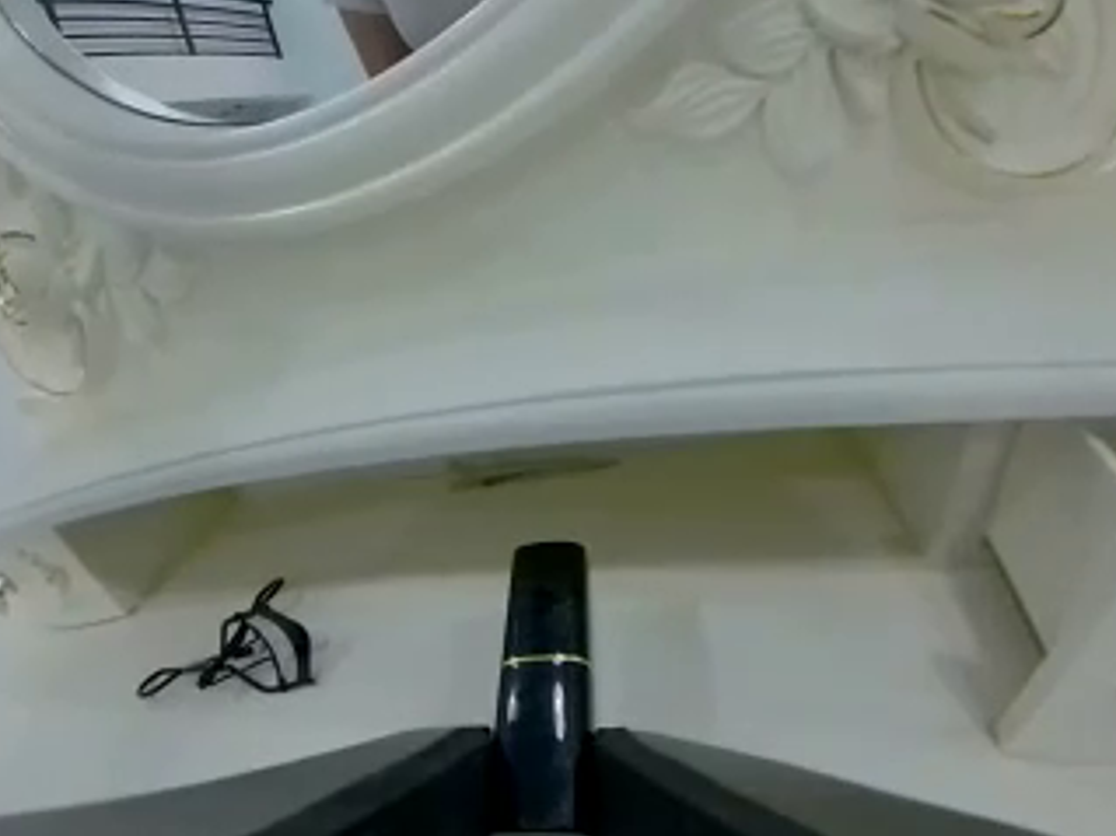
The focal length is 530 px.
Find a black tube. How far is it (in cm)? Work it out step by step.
Pixel: (547, 641)
Edge pixels: (498, 696), (589, 696)
Span in the image = 589 - 498 = 91 px
Real span ~ 2.1 cm
Depth = focal length * real span / span in the image = 530 * 2.1 / 91 = 12.2 cm
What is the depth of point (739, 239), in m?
0.194
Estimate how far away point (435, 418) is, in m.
0.137
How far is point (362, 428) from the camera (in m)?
0.143
